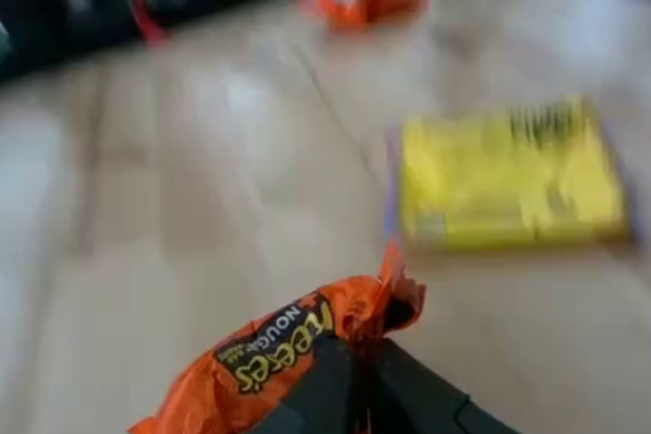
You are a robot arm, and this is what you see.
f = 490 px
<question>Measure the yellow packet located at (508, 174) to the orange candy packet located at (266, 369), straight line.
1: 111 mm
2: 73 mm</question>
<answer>1</answer>
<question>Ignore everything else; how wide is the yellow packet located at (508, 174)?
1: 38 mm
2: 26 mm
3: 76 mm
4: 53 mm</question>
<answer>3</answer>
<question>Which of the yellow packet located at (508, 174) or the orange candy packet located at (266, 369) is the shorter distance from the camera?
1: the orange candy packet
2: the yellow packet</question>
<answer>1</answer>
